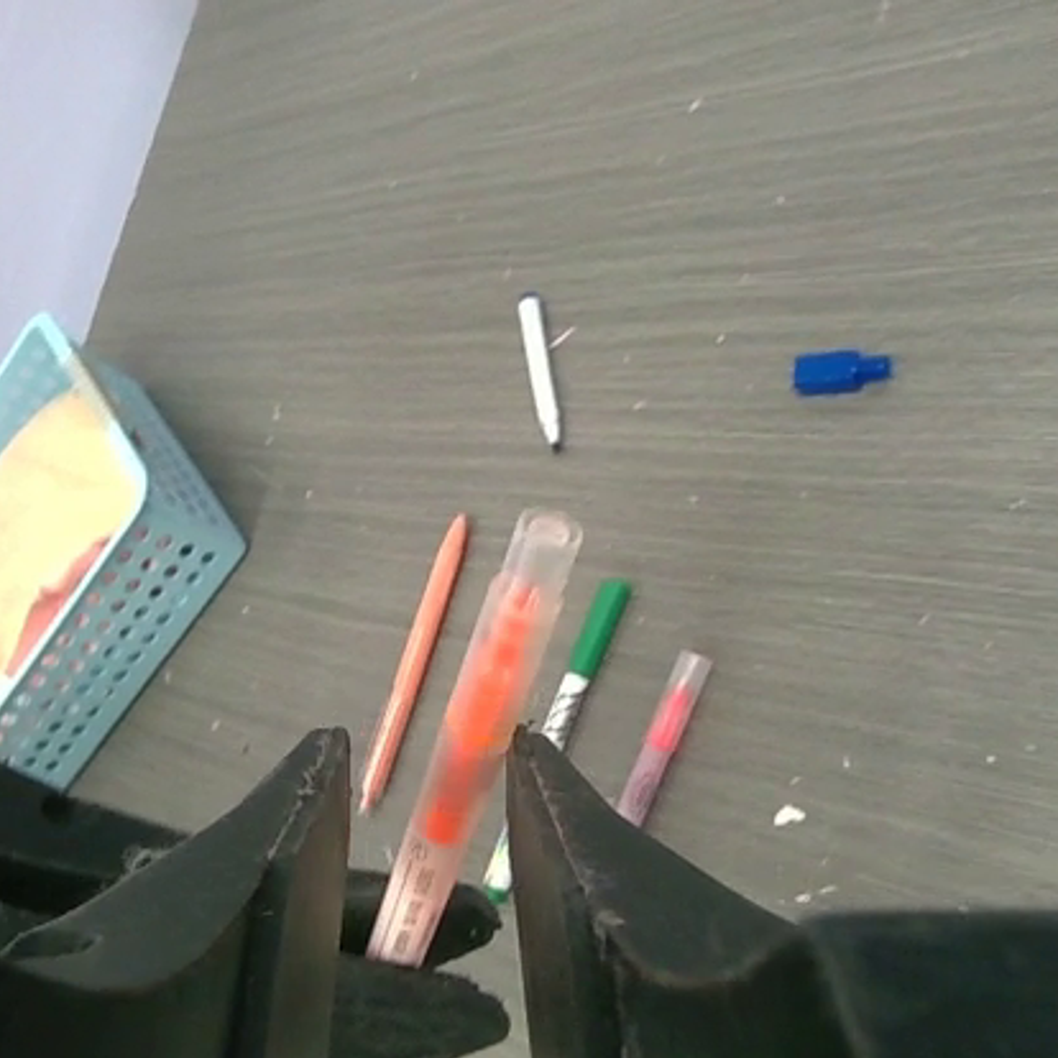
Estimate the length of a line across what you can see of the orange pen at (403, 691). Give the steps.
True size ≈ 14.5 cm
Edges: (362, 811), (464, 514)
Size in pixels = √((464 - 362)² + (811 - 514)²) = 314 px
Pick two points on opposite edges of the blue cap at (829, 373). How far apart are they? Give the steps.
True size ≈ 3.4 cm
Edges: (793, 373), (890, 373)
Size in pixels = 890 - 793 = 97 px
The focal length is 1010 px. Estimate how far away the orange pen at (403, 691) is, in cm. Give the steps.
Distance from the camera = focal length × true size / size in pixels = 1010 × 14.5 / 314 = 46.6 cm
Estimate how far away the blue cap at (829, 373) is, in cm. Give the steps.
Distance from the camera = focal length × true size / size in pixels = 1010 × 3.4 / 97 = 35.4 cm
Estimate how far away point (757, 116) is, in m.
0.432
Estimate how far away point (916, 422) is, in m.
0.359
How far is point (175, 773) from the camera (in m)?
0.559
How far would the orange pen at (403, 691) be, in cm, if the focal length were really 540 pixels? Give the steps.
Distance from the camera = focal length × true size / size in pixels = 540 × 14.5 / 314 = 24.9 cm
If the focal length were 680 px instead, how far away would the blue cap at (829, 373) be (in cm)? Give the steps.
Distance from the camera = focal length × true size / size in pixels = 680 × 3.4 / 97 = 23.8 cm
